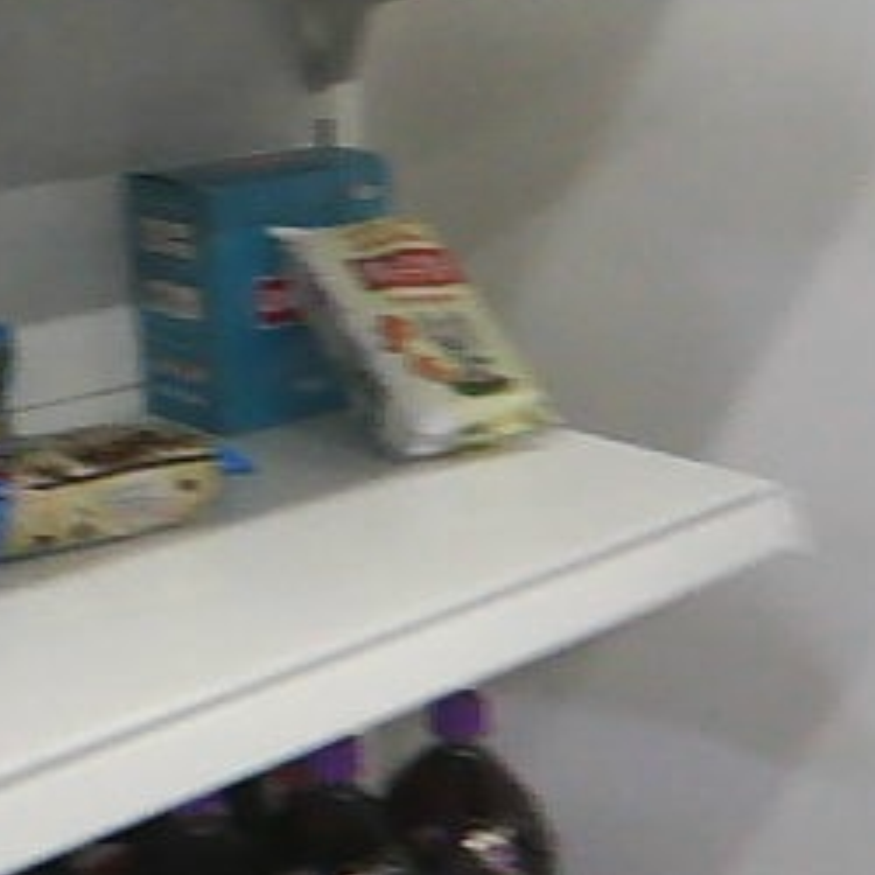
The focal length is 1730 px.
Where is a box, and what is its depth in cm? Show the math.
Location: (232, 358)
Edges: (254, 160), (276, 421)
Span in pixels = √((276 - 254)² + (421 - 160)²) = 262 px
Actual span ≈ 15.2 cm
Depth = focal length × actual span / span in pixels = 1730 × 15.2 / 262 = 100.4 cm
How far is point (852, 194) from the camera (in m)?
1.015
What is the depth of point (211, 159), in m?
1.103
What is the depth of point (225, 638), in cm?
70.3
